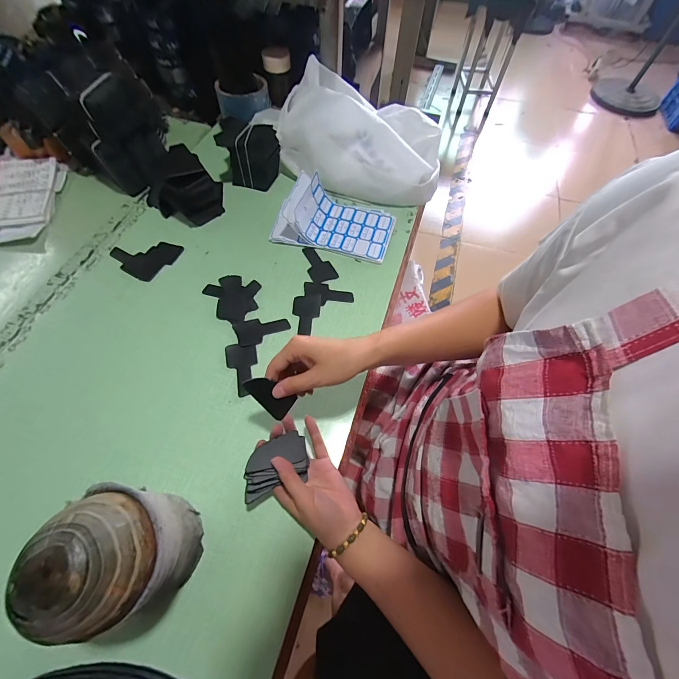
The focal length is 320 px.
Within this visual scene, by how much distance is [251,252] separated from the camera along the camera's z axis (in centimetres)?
58.6

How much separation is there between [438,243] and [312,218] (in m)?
1.203

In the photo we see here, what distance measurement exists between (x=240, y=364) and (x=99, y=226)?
408mm

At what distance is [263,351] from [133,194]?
0.445 m

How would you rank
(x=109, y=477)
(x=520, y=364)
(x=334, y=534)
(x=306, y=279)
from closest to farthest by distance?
(x=520, y=364) < (x=334, y=534) < (x=109, y=477) < (x=306, y=279)

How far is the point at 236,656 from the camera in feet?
1.072

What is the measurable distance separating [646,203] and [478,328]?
21.2cm

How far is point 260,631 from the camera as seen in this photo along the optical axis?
0.337m

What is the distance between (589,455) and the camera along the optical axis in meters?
0.184

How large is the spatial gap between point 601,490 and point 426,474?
0.663 ft

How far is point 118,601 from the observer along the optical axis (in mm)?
240

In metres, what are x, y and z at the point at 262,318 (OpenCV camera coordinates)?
(-0.124, -0.035, 0.518)

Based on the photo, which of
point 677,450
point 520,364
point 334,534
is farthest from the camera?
point 334,534

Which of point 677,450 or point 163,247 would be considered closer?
point 677,450

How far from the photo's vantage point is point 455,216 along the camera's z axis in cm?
174.0

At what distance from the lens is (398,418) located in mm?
478

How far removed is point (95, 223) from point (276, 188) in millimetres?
351

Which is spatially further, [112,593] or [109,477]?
[109,477]

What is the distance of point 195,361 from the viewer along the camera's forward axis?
0.481 metres

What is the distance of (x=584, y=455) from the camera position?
18.6 cm

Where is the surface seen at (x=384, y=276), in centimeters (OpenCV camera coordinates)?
(7.9, -11.0, 56.7)

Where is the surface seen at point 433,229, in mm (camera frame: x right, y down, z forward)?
(503, -588, 1721)

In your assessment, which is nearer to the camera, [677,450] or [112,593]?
[677,450]
